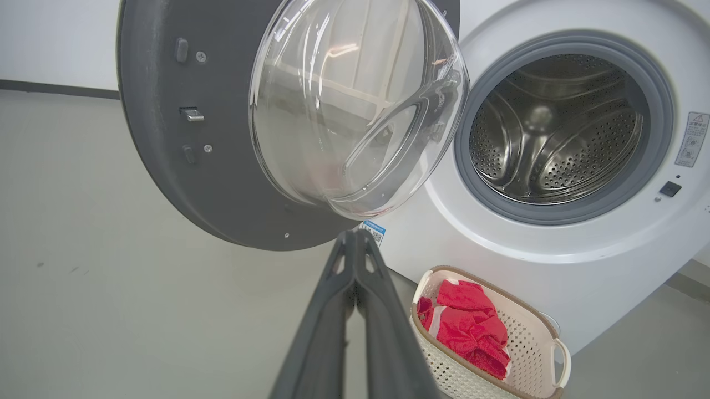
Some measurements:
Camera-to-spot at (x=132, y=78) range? 7.4 inches
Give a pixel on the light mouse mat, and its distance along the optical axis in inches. light mouse mat not visible
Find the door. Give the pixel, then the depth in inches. (x=288, y=117), 10.7 inches
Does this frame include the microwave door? nope
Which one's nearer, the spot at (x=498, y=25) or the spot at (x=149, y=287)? the spot at (x=498, y=25)
